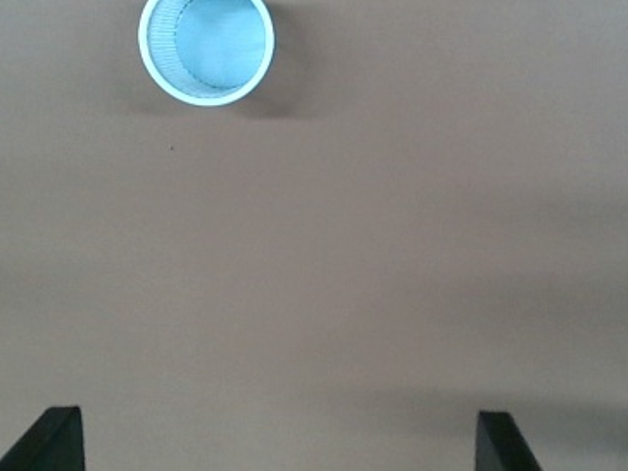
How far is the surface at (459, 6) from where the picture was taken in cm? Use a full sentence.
The distance between the camera and the surface at (459, 6) comes out to 52.3cm.

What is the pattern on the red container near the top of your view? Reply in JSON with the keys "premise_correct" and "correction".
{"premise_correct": false, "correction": "The container near the top is light blue, not red."}

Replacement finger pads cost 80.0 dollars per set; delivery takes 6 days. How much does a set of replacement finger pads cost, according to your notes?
80.0 dollars

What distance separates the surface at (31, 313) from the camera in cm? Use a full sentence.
The distance between the camera and the surface at (31, 313) comes out to 60.5cm.

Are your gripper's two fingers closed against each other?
No, they are spread apart with a wide gap between them.

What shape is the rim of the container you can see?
The rim is round.

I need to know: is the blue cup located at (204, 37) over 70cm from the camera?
no

